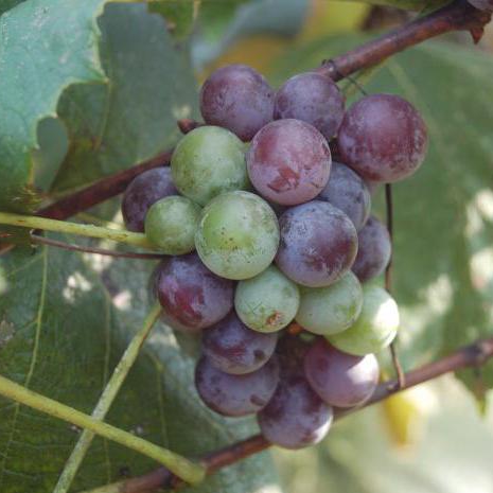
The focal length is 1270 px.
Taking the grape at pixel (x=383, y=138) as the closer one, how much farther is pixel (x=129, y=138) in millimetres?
83 mm
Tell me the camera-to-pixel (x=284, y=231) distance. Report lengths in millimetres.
247 mm
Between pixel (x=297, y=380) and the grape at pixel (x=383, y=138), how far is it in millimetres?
59 mm
